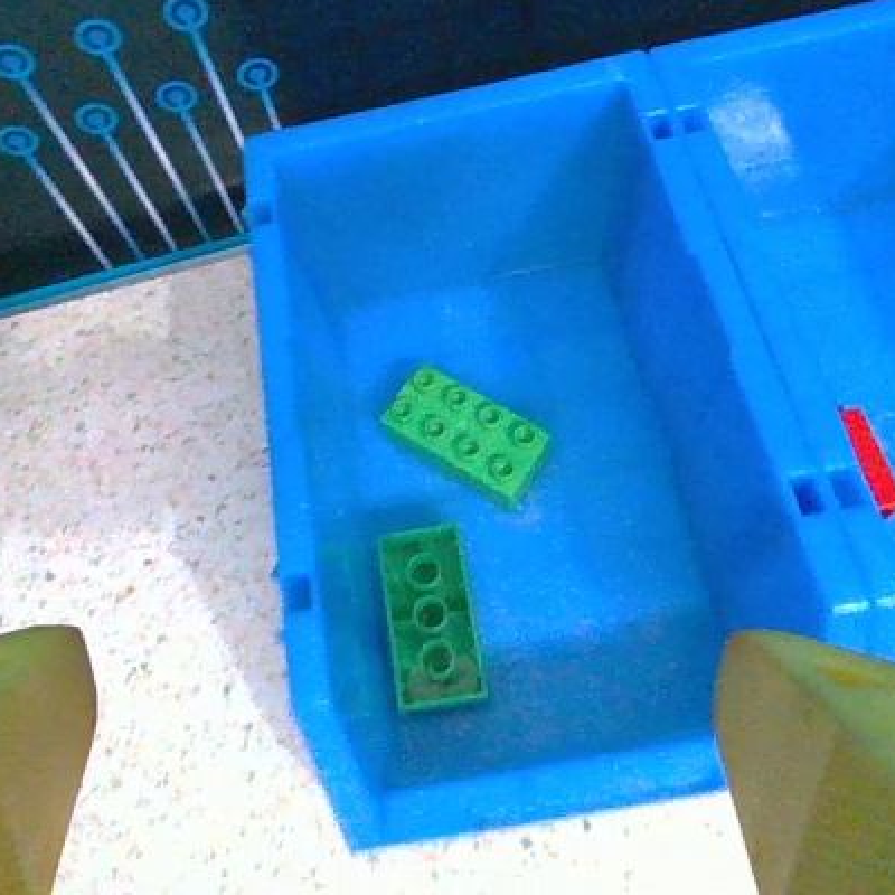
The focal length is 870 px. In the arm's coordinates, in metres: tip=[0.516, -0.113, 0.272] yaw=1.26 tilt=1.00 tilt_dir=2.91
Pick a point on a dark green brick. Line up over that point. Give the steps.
Dark green brick: at (432, 618)
Spot straight below the gripper: (477, 792)
Offset right in the picture ≈ -0.017 m
Offset up in the picture ≈ 0.062 m
Picture right, in the arm's axes = (cos(yaw), sin(yaw)) = (cos(1.26), sin(1.26)) = (0.306, 0.952)
Picture up, in the arm's axes = (-sin(yaw), cos(yaw)) = (-0.952, 0.306)
Move = offset right × picture right + offset up × picture up = -0.017 × (0.306, 0.952) + 0.062 × (-0.952, 0.306) = (-0.064, 0.003) m
Target = tip + move = (0.516, -0.113) + (-0.064, 0.003) = (0.452, -0.110) m
Distance to move = √((-0.064)² + 0.003²) = 0.064 m
Lined up before moving (within 0.02 m)? 0.064 ≥ 0.02, so no
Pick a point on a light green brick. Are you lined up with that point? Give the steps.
Light green brick: at (466, 435)
Spot straight below the gripper: (477, 792)
Offset right in the picture ≈ -0.001 m
Offset up in the picture ≈ 0.133 m
Picture right, in the arm's axes = (cos(yaw), sin(yaw)) = (cos(1.26), sin(1.26)) = (0.306, 0.952)
Picture up, in the arm's axes = (-sin(yaw), cos(yaw)) = (-0.952, 0.306)
Move = offset right × picture right + offset up × picture up = -0.001 × (0.306, 0.952) + 0.133 × (-0.952, 0.306) = (-0.127, 0.040) m
Target = tip + move = (0.516, -0.113) + (-0.127, 0.040) = (0.389, -0.073) m
Distance to move = √((-0.127)² + 0.040²) = 0.133 m
Lined up (within 0.02 m)? 0.133 ≥ 0.02, so no
